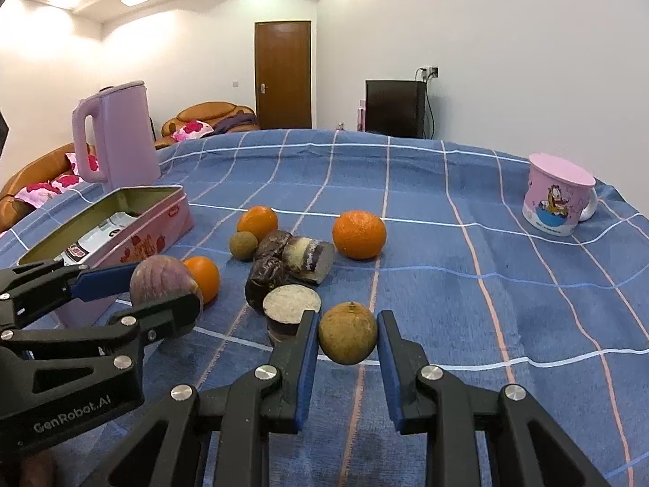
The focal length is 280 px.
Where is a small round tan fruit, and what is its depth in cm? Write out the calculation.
Pixel: (348, 328)
Edge pixels: (348, 302), (348, 365)
Span in pixels = 365 - 302 = 63 px
Actual span ≈ 2.5 cm
Distance from the camera = focal length × actual span / span in pixels = 280 × 2.5 / 63 = 11.1 cm
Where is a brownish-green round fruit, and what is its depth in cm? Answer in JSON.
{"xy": [244, 243], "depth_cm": 23.3}
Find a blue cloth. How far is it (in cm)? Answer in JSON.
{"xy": [457, 247], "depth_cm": 25.4}
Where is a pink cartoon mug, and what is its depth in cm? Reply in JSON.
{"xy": [561, 198], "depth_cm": 26.3}
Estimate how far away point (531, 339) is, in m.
0.156
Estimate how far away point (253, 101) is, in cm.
374.5
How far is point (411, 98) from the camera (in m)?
1.481
